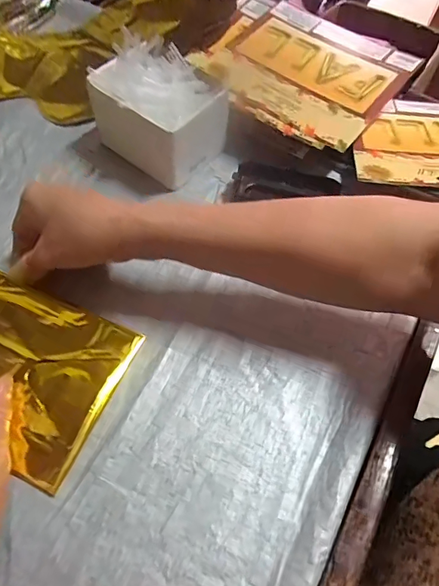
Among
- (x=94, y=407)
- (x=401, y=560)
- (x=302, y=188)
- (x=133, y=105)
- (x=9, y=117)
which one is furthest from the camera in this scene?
(x=9, y=117)

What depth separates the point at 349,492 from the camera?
30.4cm

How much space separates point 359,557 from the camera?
279 millimetres

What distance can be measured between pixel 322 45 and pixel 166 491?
0.492 metres

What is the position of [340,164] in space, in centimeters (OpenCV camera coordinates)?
(13.5, -14.4, 46.7)

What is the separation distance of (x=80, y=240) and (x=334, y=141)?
0.879 ft

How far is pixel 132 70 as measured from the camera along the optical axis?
16.35 inches

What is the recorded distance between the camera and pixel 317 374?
1.165 feet

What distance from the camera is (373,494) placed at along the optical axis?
0.305 metres

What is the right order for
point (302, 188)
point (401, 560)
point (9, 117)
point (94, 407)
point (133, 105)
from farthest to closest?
point (9, 117) → point (302, 188) → point (133, 105) → point (94, 407) → point (401, 560)

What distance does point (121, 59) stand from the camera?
0.420 meters

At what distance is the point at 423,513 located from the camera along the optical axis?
0.291 metres

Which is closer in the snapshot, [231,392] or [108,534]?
[108,534]

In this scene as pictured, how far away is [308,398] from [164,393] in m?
0.119

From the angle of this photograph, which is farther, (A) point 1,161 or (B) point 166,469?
(A) point 1,161

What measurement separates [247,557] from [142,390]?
0.473ft

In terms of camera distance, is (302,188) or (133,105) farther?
(302,188)

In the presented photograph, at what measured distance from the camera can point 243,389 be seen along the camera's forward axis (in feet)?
1.143

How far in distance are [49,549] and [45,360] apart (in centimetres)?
14.0

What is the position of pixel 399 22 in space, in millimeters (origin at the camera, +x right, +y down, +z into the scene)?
(480, -721, 1112)

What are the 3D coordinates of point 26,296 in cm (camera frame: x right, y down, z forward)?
(-17.3, 0.3, 37.2)

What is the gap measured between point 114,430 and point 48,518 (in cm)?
7.3

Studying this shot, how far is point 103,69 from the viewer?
41.2cm
